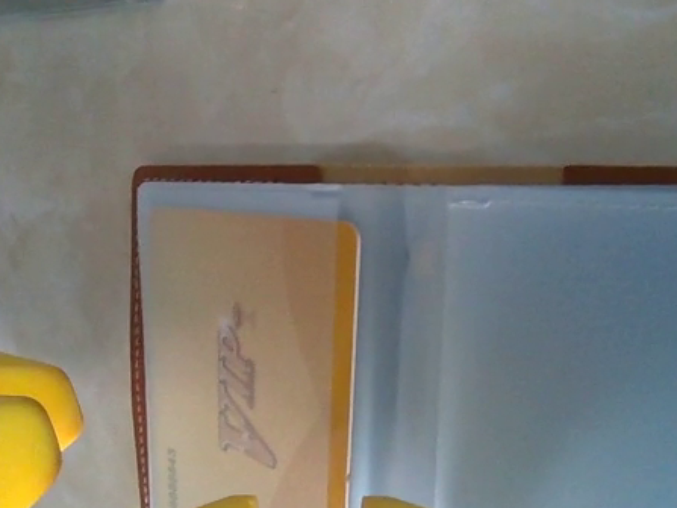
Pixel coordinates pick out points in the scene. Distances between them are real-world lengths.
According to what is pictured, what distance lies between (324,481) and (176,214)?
0.209 feet

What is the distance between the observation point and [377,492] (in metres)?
0.10

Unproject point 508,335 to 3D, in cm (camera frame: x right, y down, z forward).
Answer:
(2.5, 1.2, 9.0)

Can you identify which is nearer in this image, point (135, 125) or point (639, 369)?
point (639, 369)

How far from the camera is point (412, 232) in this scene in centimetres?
9.8

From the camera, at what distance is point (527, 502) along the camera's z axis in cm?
9.0

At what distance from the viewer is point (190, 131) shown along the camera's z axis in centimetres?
14.0

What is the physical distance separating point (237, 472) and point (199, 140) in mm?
75

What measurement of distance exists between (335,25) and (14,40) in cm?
11.8

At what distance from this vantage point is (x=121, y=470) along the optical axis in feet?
0.55

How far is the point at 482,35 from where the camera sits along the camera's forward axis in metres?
0.10

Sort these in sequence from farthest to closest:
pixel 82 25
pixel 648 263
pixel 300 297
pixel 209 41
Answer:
1. pixel 82 25
2. pixel 209 41
3. pixel 300 297
4. pixel 648 263

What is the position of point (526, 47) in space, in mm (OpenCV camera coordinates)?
(29, -32, 97)

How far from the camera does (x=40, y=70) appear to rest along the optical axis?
0.568 ft

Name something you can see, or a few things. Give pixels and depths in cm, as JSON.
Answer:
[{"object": "gold credit card marked VIP", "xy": [246, 369], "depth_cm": 12.1}]

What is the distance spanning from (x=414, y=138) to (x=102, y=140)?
93 mm

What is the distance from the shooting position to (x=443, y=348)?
9.6 centimetres
